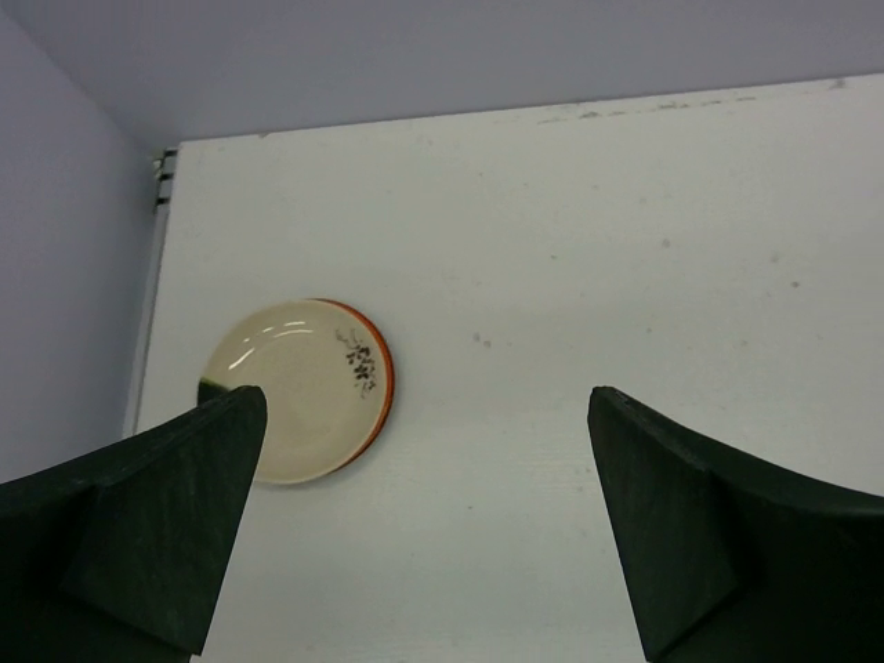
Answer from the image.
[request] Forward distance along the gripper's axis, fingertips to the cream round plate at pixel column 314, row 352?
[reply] Around 193 millimeters to go.
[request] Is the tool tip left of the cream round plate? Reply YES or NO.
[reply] NO.
